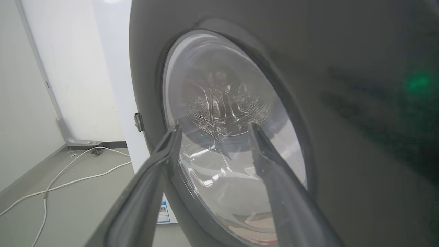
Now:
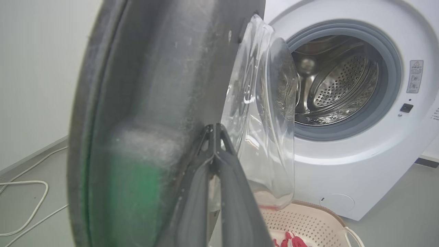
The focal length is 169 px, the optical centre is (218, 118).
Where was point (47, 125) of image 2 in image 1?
out of view
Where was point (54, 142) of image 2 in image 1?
out of view
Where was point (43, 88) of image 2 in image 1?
out of view
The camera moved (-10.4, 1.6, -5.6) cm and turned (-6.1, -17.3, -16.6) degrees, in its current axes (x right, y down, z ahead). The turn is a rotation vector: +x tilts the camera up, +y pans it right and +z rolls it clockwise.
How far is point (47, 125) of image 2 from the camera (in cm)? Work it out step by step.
Same point in image 1: out of view, so can't triangulate
Estimated depth: about 74.2 cm
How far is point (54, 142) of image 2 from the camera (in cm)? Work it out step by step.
Same point in image 1: out of view, so can't triangulate
Estimated depth: about 79.5 cm
